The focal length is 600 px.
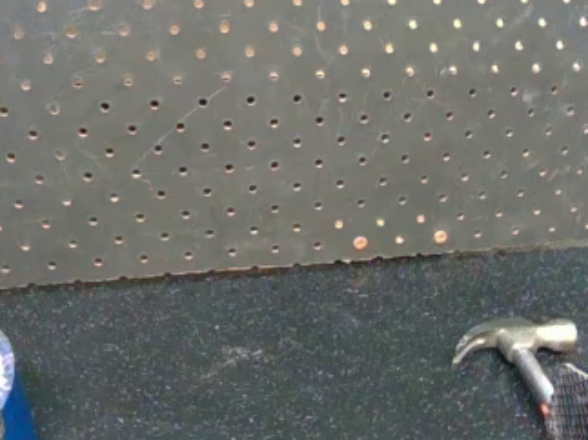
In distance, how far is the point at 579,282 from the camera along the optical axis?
1.200 ft

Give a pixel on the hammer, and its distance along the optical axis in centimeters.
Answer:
[525, 350], 30.0 centimeters

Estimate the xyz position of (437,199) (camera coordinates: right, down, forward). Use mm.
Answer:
(86, -13, 363)

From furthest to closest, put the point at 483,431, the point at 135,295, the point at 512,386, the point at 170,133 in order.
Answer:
the point at 135,295 → the point at 170,133 → the point at 512,386 → the point at 483,431

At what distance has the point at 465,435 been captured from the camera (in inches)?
10.71

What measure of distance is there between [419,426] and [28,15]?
269 millimetres

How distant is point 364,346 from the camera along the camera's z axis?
31.5 centimetres

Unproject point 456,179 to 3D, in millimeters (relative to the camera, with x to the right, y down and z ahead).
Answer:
(97, -25, 360)

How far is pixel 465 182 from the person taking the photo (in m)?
0.36

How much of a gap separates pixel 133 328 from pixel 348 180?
0.476ft

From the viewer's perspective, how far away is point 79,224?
1.080 feet

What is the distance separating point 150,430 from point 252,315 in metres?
0.09

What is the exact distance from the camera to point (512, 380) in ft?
0.98

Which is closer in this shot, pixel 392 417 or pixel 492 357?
pixel 392 417

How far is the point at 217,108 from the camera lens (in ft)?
1.04

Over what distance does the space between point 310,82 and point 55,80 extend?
0.434ft

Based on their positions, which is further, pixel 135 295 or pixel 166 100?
pixel 135 295

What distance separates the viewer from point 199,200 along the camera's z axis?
0.34 m
